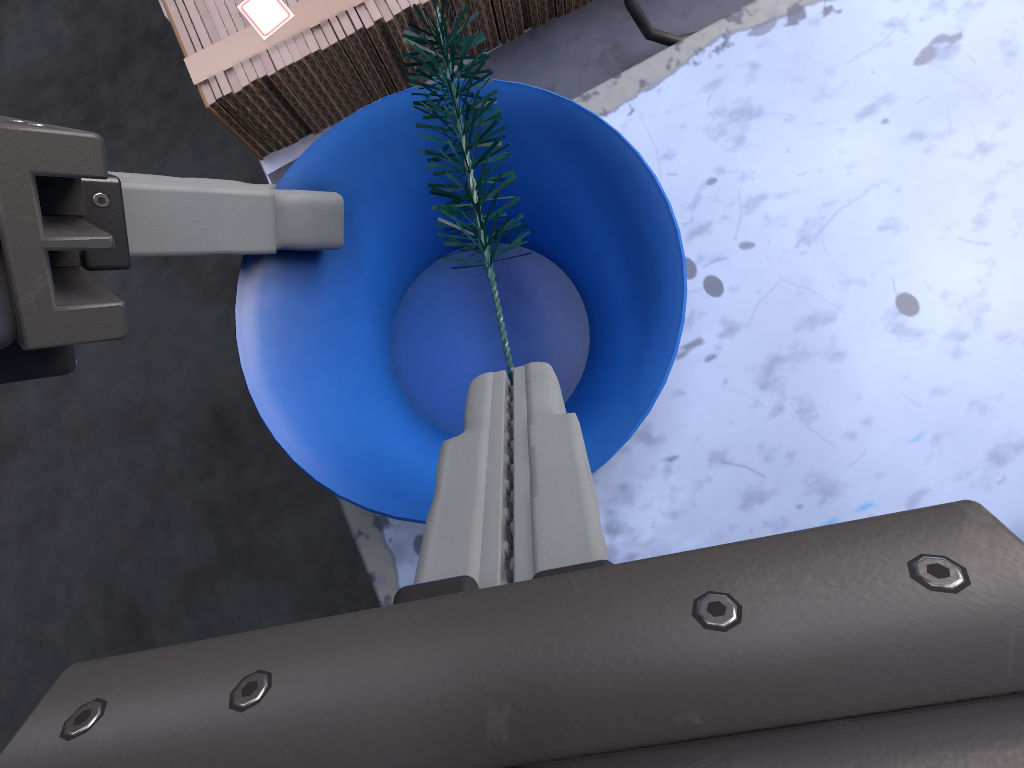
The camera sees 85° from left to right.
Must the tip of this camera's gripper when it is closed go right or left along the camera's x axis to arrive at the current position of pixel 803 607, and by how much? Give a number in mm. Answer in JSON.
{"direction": "right", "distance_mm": 26}

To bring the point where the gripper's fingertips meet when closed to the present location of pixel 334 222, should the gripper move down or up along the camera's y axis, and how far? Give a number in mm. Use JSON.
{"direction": "up", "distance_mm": 65}

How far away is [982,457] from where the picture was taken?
0.742ft

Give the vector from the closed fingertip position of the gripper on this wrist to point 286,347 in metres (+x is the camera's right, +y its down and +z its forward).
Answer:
(-0.087, -0.018, 0.059)

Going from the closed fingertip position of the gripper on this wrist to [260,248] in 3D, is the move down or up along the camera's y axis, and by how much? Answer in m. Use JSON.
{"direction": "up", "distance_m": 0.050}

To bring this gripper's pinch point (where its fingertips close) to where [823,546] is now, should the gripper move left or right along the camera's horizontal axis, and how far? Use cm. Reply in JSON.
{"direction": "right", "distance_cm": 3.1}

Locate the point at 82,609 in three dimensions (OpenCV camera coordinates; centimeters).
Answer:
(-85.1, 44.7, 111.2)

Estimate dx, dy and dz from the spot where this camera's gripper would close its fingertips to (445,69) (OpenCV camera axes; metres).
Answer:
(-0.021, -0.096, 0.012)

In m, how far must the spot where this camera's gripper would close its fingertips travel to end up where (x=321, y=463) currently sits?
0.079

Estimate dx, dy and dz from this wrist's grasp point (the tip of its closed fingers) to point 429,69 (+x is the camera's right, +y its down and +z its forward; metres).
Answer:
(-0.025, -0.092, 0.004)

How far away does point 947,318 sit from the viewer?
0.776 feet

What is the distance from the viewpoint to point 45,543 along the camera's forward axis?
114.8cm

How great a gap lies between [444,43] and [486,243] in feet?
0.183

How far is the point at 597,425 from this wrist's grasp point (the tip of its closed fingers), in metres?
0.046

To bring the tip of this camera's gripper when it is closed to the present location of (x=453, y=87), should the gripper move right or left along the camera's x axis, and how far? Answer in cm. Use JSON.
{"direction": "left", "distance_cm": 1.9}

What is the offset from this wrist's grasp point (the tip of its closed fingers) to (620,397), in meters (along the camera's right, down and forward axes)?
(0.035, 0.000, 0.035)

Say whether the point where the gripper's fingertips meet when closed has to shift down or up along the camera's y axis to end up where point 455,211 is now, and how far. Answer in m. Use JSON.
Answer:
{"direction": "up", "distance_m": 0.052}

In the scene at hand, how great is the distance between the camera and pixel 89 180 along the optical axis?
15.0cm

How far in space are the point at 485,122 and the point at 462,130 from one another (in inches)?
0.44
